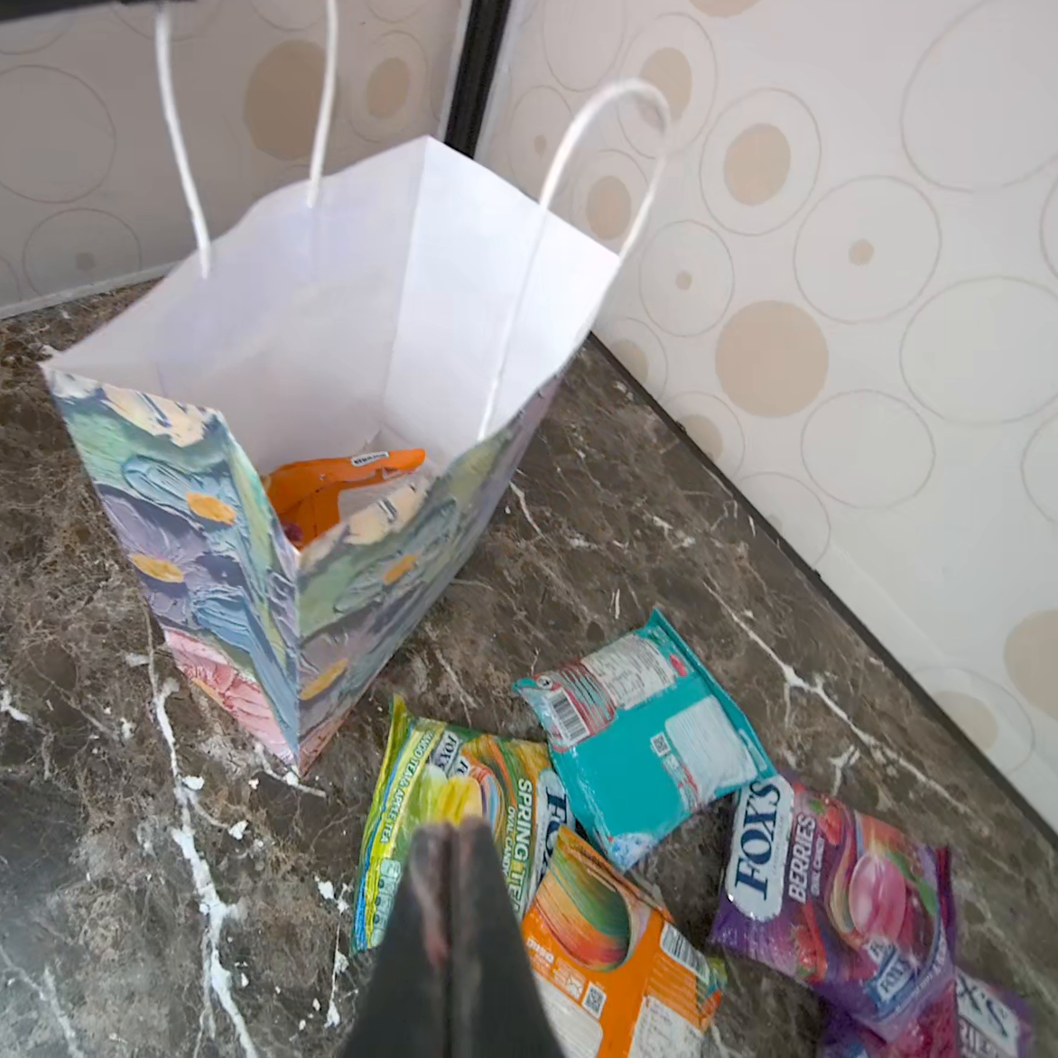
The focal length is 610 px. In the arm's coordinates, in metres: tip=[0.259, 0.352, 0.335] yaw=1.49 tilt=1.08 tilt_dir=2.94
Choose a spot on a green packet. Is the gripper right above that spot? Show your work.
Green packet: at (456, 774)
Going straight down, the gripper lands at: (327, 927)
Offset right in the picture: about 0.069 m
Offset up in the picture: about 0.074 m
Picture right, in the arm's axes = (cos(yaw), sin(yaw)) = (cos(1.49), sin(1.49)) = (0.081, 0.997)
Picture up, in the arm's axes = (-sin(yaw), cos(yaw)) = (-0.997, 0.081)
Move = offset right * picture right + offset up * picture up = 0.069 * (0.081, 0.997) + 0.074 * (-0.997, 0.081) = (-0.068, 0.075) m
Target = tip + move = (0.259, 0.352) + (-0.068, 0.075) = (0.191, 0.427) m
Distance to move = sqrt((-0.068)^2 + 0.075^2) = 0.101 m
Lined up (within 0.02 m)? 0.101 >= 0.02, so no
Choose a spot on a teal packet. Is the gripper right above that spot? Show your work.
Teal packet: at (654, 744)
Going straight down, the gripper lands at: (327, 927)
Offset right in the picture: about 0.212 m
Offset up in the picture: about 0.097 m
Picture right, in the arm's axes = (cos(yaw), sin(yaw)) = (cos(1.49), sin(1.49)) = (0.081, 0.997)
Picture up, in the arm's axes = (-sin(yaw), cos(yaw)) = (-0.997, 0.081)
Move = offset right * picture right + offset up * picture up = 0.212 * (0.081, 0.997) + 0.097 * (-0.997, 0.081) = (-0.080, 0.219) m
Target = tip + move = (0.259, 0.352) + (-0.080, 0.219) = (0.179, 0.571) m
Distance to move = sqrt((-0.080)^2 + 0.219^2) = 0.233 m
Lined up (within 0.02 m)? 0.233 >= 0.02, so no
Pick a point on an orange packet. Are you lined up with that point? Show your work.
Orange packet: at (630, 992)
Going straight down, the gripper lands at: (327, 927)
Offset right in the picture: about 0.169 m
Offset up in the picture: about -0.030 m
Picture right, in the arm's axes = (cos(yaw), sin(yaw)) = (cos(1.49), sin(1.49)) = (0.081, 0.997)
Picture up, in the arm's axes = (-sin(yaw), cos(yaw)) = (-0.997, 0.081)
Move = offset right * picture right + offset up * picture up = 0.169 * (0.081, 0.997) + (-0.030) * (-0.997, 0.081) = (0.044, 0.166) m
Target = tip + move = (0.259, 0.352) + (0.044, 0.166) = (0.303, 0.518) m
Distance to move = sqrt(0.044^2 + 0.166^2) = 0.172 m
Lined up (within 0.02 m)? 0.172 >= 0.02, so no
